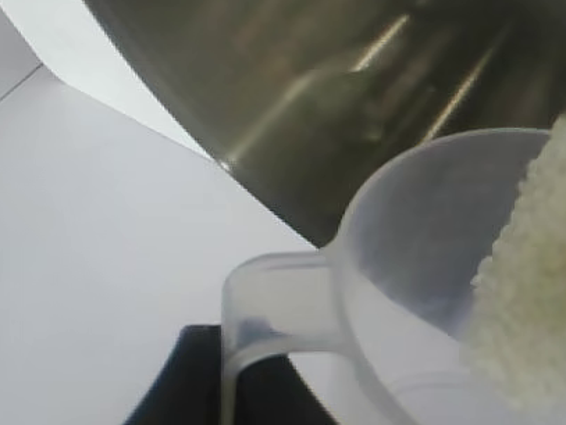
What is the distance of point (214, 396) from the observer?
9.7cm

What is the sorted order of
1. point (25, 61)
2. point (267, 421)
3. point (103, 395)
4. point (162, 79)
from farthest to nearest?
point (25, 61) → point (103, 395) → point (162, 79) → point (267, 421)

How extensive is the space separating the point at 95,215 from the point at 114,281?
0.217 ft

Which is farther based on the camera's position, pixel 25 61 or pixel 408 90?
pixel 25 61

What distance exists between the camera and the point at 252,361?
4.06 inches

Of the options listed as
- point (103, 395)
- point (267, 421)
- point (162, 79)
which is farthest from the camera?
point (103, 395)

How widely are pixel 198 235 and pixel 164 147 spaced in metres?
0.10

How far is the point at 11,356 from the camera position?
19.08 inches

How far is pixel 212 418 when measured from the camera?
0.09 m

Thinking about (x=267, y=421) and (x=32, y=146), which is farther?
(x=32, y=146)

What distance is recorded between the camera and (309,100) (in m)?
0.20

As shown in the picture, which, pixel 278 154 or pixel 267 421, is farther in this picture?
pixel 278 154

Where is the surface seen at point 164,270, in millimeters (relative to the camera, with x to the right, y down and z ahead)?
(-84, 41, 505)

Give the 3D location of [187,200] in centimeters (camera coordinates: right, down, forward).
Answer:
(-7.3, -0.9, 54.0)

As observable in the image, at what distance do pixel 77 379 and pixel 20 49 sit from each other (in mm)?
350

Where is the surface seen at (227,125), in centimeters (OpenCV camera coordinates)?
(-1.5, -2.4, 19.5)

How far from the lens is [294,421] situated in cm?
8.8

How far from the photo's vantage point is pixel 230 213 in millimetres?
525

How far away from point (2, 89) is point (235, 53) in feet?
1.67

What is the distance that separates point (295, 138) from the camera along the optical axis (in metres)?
0.20

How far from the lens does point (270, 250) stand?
499mm

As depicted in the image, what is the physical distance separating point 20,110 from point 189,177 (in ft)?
0.62

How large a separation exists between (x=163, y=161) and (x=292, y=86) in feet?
1.24
